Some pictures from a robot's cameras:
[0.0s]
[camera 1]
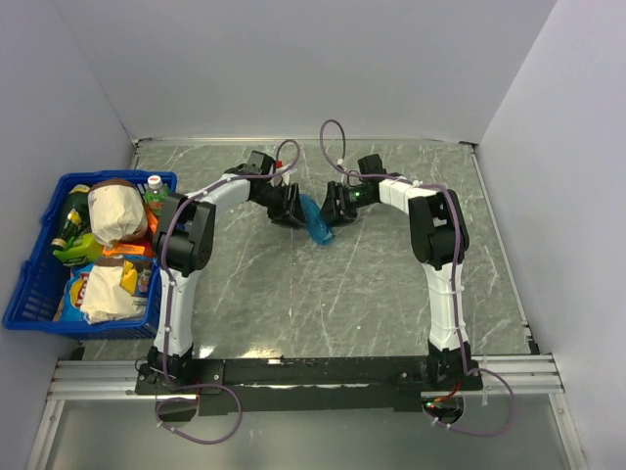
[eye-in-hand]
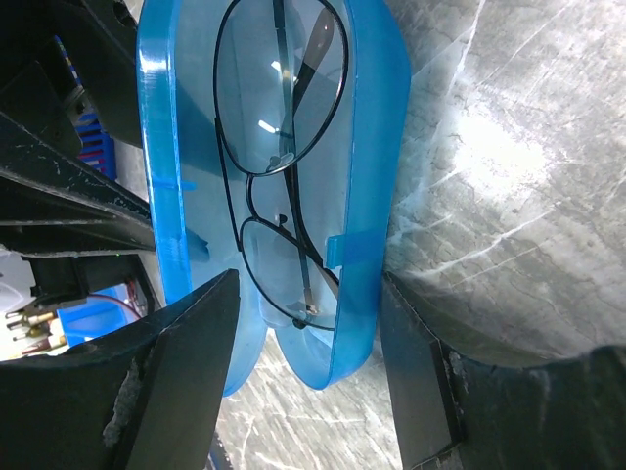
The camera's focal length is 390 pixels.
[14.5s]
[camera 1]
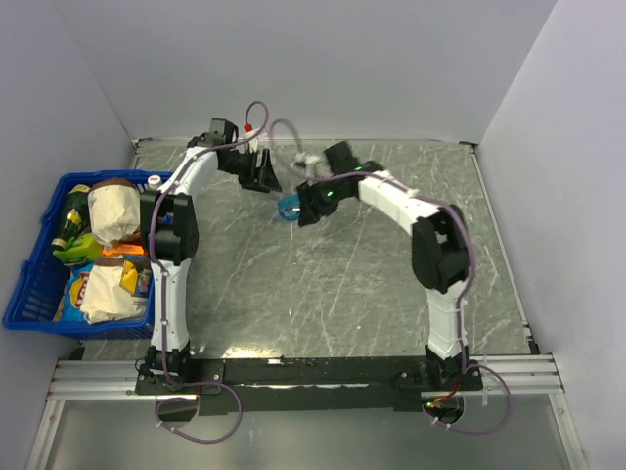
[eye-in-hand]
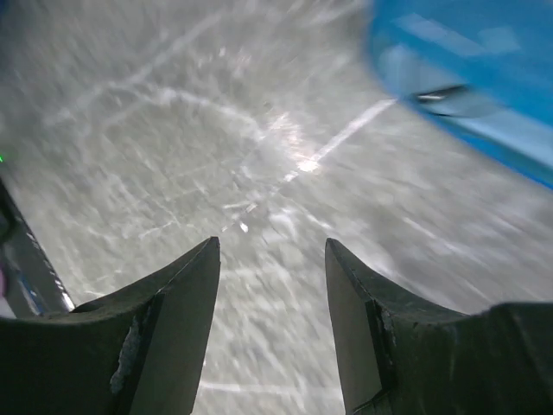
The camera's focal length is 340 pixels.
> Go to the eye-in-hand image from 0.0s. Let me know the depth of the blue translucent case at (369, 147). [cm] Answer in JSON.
{"estimate_cm": 10.8}
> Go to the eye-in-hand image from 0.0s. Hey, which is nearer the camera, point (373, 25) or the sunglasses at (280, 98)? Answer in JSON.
{"estimate": "point (373, 25)"}
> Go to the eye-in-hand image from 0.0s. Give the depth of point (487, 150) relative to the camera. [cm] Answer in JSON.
{"estimate_cm": 10.6}
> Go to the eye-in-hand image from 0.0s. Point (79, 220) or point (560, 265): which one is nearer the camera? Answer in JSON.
{"estimate": "point (560, 265)"}
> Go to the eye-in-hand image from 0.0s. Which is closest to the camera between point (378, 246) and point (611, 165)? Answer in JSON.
{"estimate": "point (611, 165)"}
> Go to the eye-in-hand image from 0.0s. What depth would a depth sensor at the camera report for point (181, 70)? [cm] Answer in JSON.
{"estimate_cm": 10.9}
